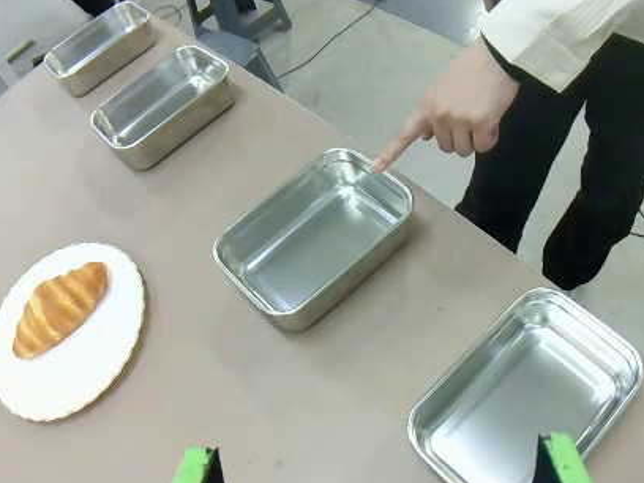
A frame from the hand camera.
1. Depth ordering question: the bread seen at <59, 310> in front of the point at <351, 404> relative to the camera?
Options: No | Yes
No
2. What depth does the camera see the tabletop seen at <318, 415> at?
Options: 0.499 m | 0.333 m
0.499 m
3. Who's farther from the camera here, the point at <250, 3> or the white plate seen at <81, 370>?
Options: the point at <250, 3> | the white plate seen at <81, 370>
the point at <250, 3>
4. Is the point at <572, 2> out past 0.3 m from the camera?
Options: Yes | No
Yes
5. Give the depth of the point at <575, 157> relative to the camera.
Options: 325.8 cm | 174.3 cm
174.3 cm
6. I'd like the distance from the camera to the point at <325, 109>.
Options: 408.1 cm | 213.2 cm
213.2 cm
